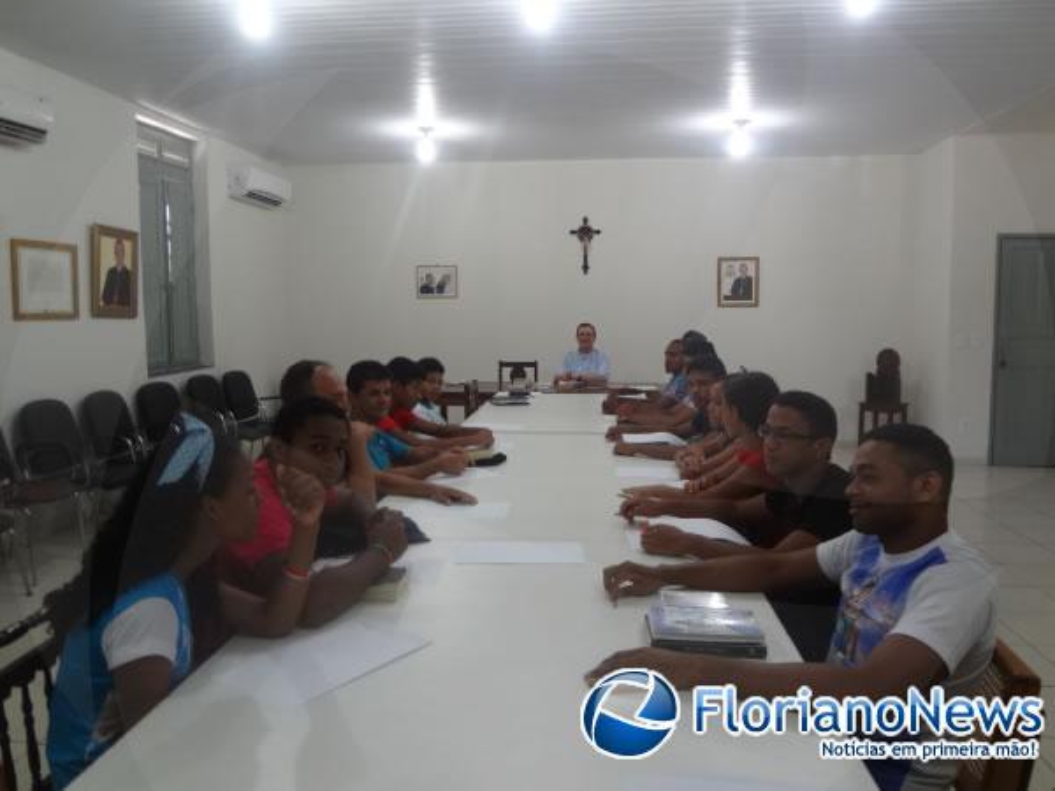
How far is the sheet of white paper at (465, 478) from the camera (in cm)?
312.8
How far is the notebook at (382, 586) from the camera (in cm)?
180.4
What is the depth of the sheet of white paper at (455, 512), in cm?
259.8
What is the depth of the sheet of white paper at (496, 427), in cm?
450.0
